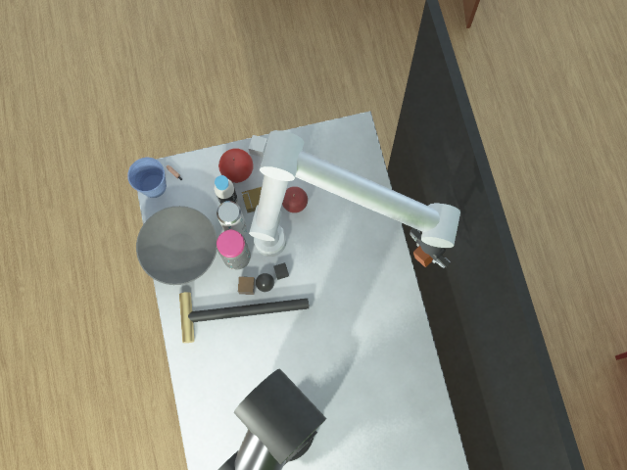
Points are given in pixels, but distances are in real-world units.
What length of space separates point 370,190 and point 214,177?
2.180 feet

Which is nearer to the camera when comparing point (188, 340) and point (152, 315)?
point (188, 340)

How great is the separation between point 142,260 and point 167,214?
0.120m

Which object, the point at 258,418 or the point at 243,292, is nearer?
the point at 258,418

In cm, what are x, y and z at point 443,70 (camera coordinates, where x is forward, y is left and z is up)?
(142.1, -24.1, 30.7)

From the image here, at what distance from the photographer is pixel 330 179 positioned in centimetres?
120.4

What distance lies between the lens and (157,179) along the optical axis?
180.3 cm

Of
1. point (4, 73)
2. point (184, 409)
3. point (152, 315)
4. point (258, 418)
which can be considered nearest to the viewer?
point (258, 418)

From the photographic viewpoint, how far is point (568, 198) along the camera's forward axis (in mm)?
2529

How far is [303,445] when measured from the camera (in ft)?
4.948

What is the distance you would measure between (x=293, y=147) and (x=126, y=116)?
1.607 m

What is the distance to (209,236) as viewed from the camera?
5.723 ft

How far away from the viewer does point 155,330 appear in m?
2.438

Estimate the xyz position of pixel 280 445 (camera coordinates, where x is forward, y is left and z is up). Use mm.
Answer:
(1138, 49, -313)

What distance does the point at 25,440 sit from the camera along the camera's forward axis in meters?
2.356

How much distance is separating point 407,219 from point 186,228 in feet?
2.204

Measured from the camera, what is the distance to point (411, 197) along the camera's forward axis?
2030 millimetres
